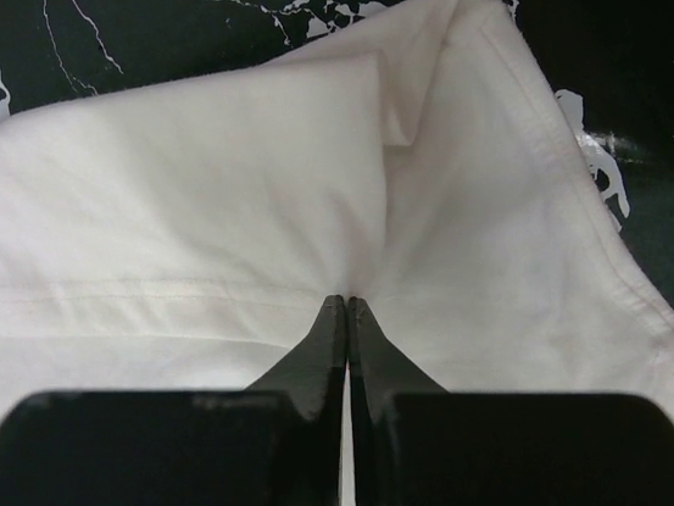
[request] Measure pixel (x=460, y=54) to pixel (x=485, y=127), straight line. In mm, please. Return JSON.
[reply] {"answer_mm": 23}
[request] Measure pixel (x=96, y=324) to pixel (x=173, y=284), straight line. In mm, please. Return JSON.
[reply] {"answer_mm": 37}
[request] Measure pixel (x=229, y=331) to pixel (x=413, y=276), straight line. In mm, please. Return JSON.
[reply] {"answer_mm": 69}
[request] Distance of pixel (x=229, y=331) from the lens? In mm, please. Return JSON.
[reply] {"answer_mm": 173}
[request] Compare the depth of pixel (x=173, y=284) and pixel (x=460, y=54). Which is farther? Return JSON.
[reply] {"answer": "pixel (x=173, y=284)"}
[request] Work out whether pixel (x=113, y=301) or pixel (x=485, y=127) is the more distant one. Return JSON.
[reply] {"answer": "pixel (x=113, y=301)"}
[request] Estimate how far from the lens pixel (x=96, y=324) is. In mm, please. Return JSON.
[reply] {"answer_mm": 181}
